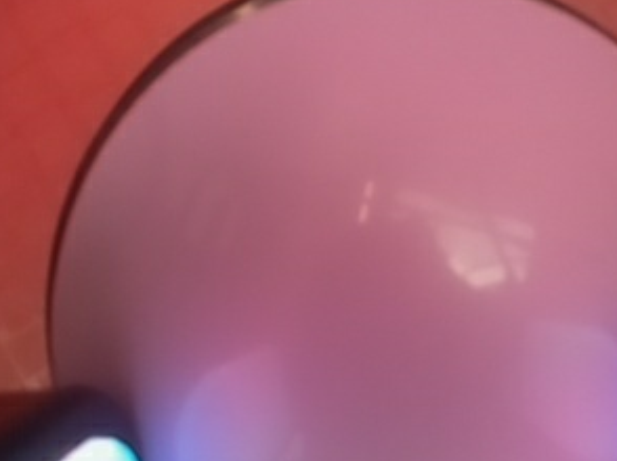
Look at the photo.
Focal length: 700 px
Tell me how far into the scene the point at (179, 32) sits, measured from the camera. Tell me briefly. 10.0 centimeters, roughly.
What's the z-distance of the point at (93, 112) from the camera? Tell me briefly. Roughly 10.2 centimeters.
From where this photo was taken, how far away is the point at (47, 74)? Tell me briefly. Roughly 10.2 centimeters.
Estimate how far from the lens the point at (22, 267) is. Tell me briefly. The depth is 10.4 centimeters.
